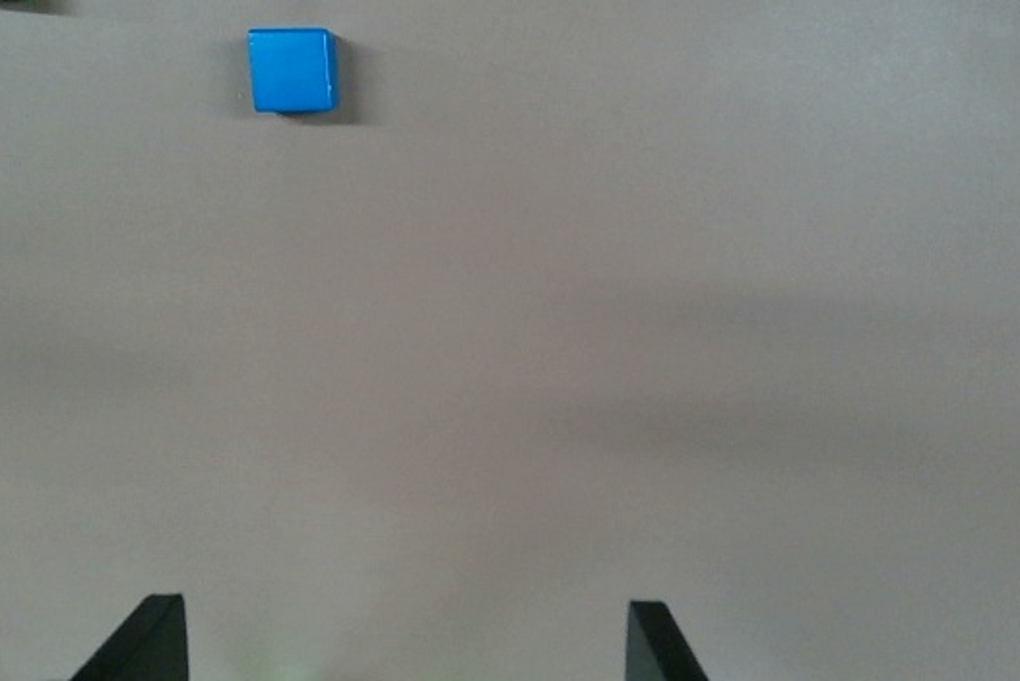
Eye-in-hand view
**Should the camera swing right or left to carry the blue cube @ <293, 61> away from the centre of the view?**
right

**Which way, right or left, is the correct direction to pan the camera to centre the blue cube @ <293, 61>?**
left

